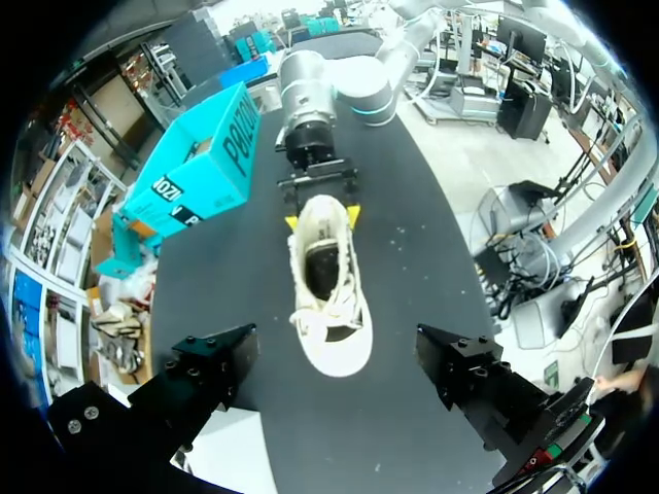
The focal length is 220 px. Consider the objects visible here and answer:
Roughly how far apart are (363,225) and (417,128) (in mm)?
1625

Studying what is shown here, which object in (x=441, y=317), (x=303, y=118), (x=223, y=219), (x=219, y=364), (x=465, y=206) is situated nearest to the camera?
(x=219, y=364)

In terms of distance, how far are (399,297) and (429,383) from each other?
0.448 ft

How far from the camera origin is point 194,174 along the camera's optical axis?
319mm

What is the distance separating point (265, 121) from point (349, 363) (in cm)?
68.7

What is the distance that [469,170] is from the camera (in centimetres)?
125.0

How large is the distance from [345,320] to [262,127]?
2.017ft

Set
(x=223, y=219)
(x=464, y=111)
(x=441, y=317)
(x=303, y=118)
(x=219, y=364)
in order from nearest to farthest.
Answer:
(x=219, y=364), (x=441, y=317), (x=303, y=118), (x=223, y=219), (x=464, y=111)

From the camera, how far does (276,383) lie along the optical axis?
28.0 centimetres

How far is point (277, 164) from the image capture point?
0.47 m

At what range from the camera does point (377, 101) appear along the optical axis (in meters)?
0.33

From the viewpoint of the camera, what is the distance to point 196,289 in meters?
0.37

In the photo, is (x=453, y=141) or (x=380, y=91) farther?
(x=453, y=141)

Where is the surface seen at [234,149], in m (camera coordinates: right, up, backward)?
(-0.217, 0.221, -0.389)

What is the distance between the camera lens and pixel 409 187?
0.38 m

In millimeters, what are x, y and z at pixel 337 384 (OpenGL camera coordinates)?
(1, -184, -268)

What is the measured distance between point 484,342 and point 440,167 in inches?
59.86

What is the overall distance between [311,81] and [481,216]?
42.28 inches

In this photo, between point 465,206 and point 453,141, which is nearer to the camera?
point 465,206

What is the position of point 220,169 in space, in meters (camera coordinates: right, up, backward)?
(-0.208, 0.152, -0.333)

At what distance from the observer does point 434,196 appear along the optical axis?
360 millimetres

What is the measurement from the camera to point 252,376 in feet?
0.95

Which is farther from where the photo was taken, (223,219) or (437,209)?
(223,219)
